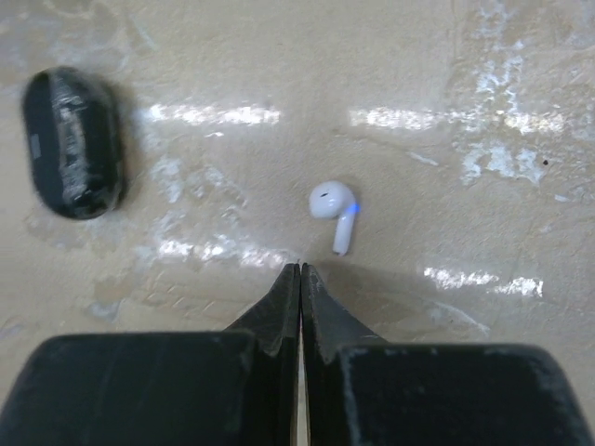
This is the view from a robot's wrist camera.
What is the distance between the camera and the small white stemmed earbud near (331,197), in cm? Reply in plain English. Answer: Measured from the camera, the small white stemmed earbud near (331,197) is 14.7 centimeters away.
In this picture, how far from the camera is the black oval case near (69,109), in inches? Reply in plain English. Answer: The estimated depth of the black oval case near (69,109) from the camera is 5.9 inches.
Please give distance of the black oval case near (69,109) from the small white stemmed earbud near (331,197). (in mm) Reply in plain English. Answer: Between the black oval case near (69,109) and the small white stemmed earbud near (331,197), the distance is 115 millimeters.
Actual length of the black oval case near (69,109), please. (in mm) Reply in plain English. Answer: The longest visible dimension of the black oval case near (69,109) is 64 millimeters.
